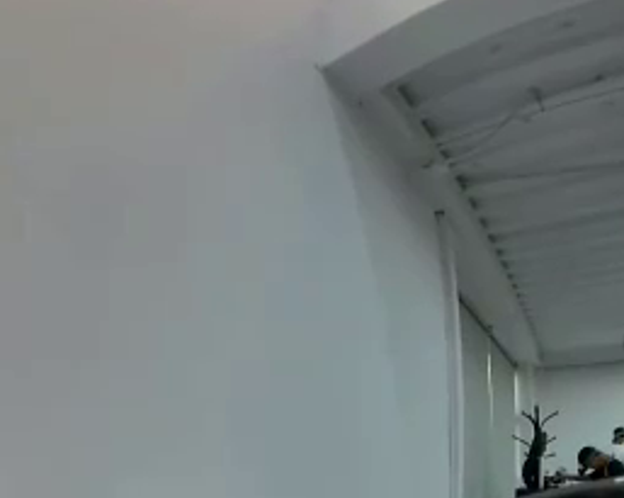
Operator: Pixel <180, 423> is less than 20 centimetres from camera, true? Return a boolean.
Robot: false
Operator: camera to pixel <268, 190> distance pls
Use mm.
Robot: 893 millimetres
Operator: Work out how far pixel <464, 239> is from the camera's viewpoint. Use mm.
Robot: 2284 millimetres
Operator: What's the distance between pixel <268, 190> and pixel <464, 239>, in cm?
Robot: 174.3 centimetres
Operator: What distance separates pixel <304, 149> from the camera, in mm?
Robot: 1085 millimetres
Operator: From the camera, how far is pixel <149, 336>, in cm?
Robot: 53.1 centimetres
